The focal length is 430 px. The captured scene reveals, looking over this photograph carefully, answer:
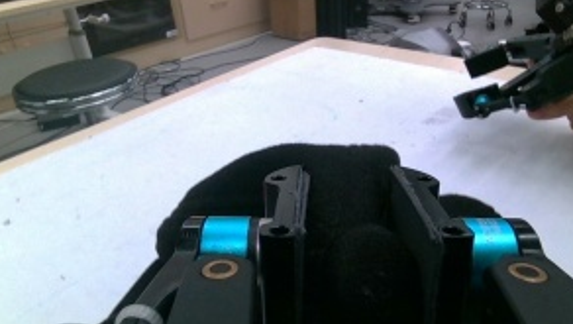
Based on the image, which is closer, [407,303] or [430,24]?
[407,303]

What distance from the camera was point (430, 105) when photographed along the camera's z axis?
19.12 inches

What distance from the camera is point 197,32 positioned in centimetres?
303.2

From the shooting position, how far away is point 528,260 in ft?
0.237

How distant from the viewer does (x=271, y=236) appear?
81mm

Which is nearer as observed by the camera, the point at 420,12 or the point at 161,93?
the point at 161,93

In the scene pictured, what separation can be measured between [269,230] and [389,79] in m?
0.517

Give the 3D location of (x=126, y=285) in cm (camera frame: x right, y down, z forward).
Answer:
(-10.4, 8.1, 27.9)

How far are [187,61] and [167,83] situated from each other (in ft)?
1.324

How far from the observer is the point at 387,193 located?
0.135 m

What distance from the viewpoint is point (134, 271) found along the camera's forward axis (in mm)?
289

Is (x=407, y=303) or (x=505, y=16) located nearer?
(x=407, y=303)

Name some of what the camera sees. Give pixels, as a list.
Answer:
- cap (336, 156)

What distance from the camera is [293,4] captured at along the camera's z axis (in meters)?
3.097

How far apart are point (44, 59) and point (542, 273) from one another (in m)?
2.091

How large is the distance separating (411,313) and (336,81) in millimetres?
510

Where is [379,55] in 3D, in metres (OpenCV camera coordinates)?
(0.147, -0.166, 0.670)

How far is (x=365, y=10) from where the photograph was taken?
3365 mm
